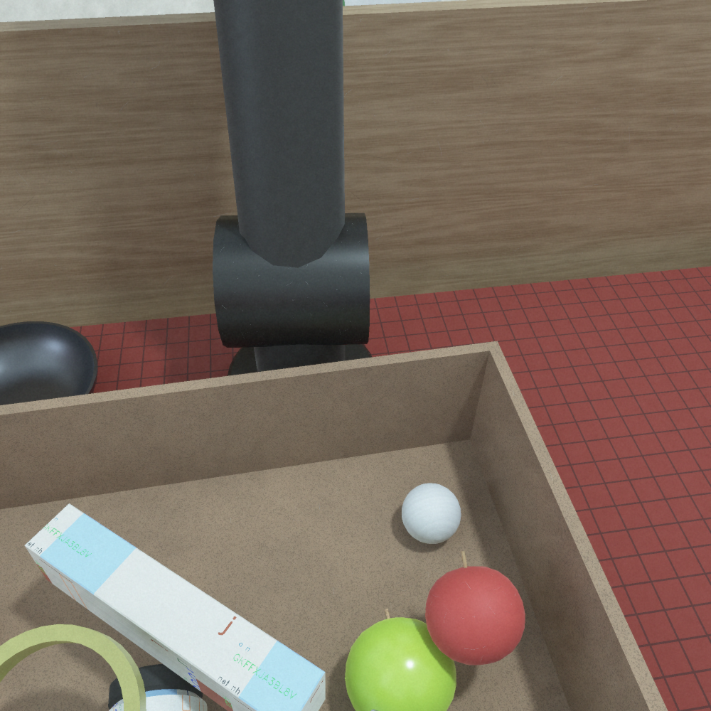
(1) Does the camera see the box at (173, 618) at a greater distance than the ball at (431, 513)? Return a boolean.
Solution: false
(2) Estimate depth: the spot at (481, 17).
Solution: Somewhere near 57.8 centimeters.
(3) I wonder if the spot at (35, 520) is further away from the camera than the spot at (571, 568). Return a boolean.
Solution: true
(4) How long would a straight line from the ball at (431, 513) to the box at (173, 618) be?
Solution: approx 20.5 centimeters
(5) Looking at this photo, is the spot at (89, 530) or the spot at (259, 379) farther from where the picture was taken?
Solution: The spot at (259, 379) is the more distant one.
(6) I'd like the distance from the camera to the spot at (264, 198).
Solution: Its depth is about 46.2 centimeters.
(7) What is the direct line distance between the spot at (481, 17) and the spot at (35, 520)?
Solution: approx 56.7 centimeters
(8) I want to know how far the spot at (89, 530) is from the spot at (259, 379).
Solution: They're about 15.5 centimeters apart.
